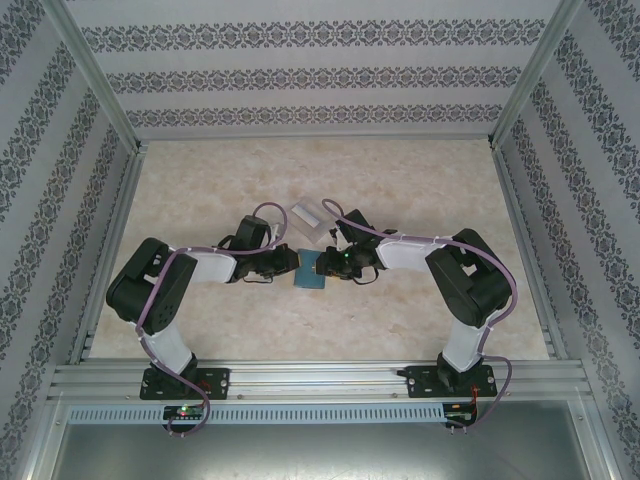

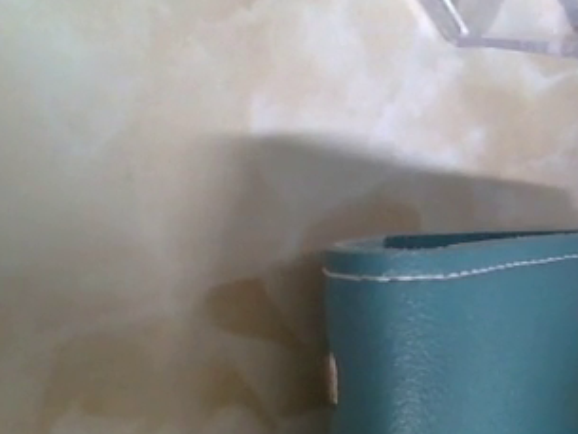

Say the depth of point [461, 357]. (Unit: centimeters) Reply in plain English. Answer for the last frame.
Approximately 9.4 cm.
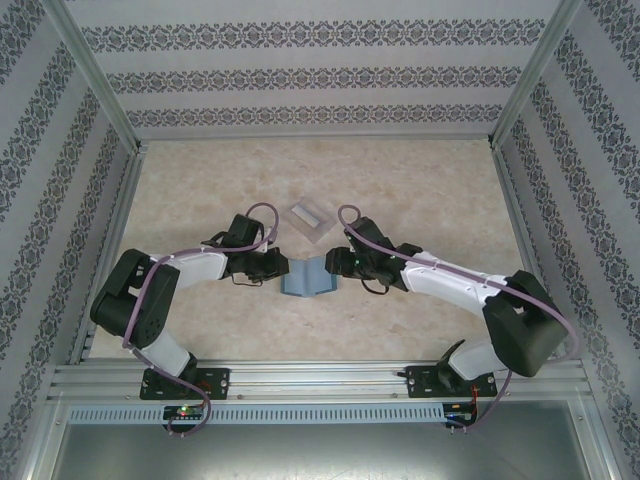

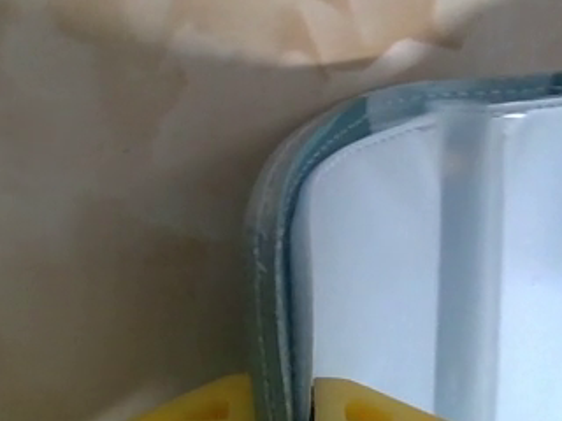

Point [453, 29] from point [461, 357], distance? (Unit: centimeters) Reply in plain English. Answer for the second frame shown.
roughly 5.2 cm
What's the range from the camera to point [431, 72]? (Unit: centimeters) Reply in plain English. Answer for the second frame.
Roughly 11.4 cm from the viewpoint.
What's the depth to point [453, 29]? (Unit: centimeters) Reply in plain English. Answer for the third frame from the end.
Approximately 11.7 cm.
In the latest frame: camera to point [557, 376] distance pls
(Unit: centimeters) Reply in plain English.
That's 14.2 cm.
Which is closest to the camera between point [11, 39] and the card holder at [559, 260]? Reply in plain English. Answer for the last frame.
It looks like point [11, 39] is nearer.
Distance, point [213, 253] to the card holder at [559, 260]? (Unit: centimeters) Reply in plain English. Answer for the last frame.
I'd say 6.8 cm.
